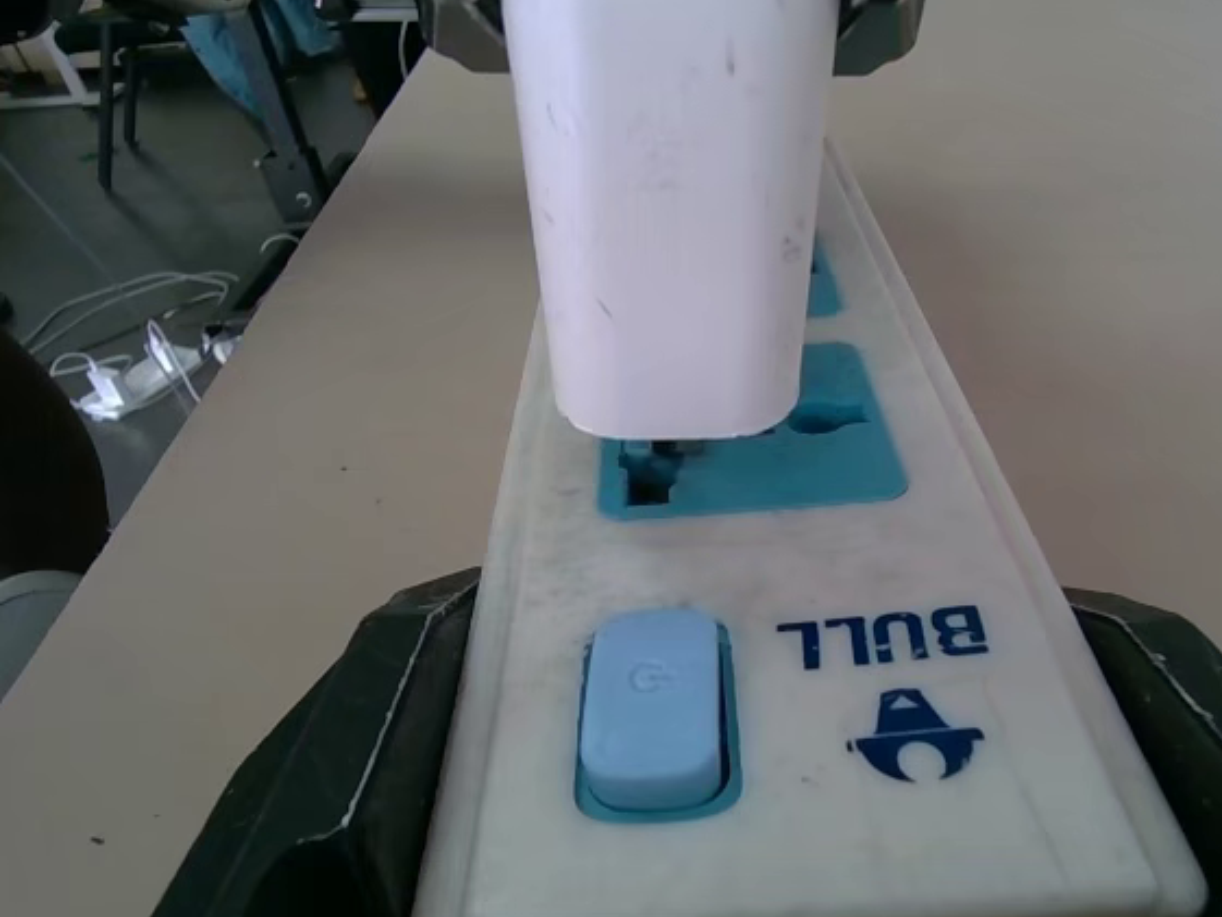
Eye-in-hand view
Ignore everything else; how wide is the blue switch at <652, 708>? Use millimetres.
I'd put it at 11 mm.
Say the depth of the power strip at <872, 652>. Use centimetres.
Around 7.5 cm.
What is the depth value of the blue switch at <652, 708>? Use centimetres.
I'd say 6.8 cm.
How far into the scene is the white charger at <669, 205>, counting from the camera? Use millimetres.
Maybe 67 mm.
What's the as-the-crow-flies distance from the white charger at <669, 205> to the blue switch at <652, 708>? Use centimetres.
Around 4.0 cm, point to point.
